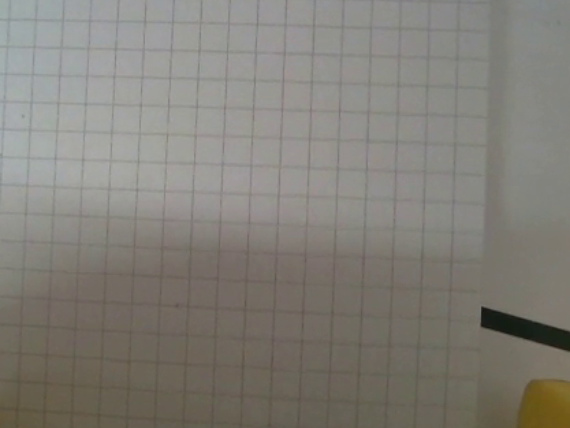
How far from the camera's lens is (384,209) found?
0.353ft

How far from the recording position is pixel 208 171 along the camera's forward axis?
106mm

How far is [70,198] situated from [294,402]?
6.0cm

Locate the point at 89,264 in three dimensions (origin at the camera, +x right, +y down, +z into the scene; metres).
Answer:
(-0.039, 0.010, 0.104)

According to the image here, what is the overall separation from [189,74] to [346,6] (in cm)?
3.4

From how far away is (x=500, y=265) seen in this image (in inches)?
4.30

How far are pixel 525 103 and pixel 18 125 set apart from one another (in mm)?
102

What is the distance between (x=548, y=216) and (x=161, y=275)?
7.7 cm

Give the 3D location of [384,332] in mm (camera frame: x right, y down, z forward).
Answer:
(19, 23, 106)

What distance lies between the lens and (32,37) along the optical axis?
106mm

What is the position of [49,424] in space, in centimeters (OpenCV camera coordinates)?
(-4.7, 4.2, 10.4)

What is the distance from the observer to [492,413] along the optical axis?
109mm

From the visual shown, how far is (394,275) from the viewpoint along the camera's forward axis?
4.20 inches

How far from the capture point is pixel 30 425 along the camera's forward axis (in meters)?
0.104

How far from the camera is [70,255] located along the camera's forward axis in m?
0.104

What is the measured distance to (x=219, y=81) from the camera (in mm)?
107

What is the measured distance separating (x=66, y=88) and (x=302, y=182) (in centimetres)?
5.2

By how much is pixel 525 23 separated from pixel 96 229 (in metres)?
0.095
